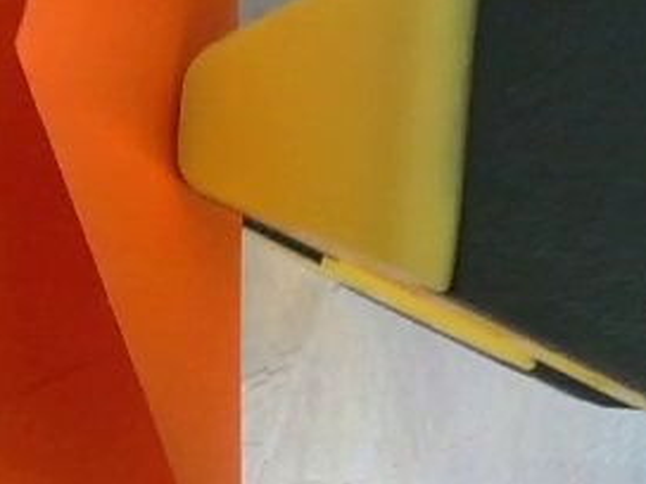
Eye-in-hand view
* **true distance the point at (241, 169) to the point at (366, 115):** 1.8 cm
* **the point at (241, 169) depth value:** 10.3 cm
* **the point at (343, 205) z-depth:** 9.3 cm
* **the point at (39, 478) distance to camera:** 11.7 cm
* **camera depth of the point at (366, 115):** 9.2 cm
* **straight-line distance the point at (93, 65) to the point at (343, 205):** 3.0 cm
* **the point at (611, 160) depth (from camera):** 8.6 cm
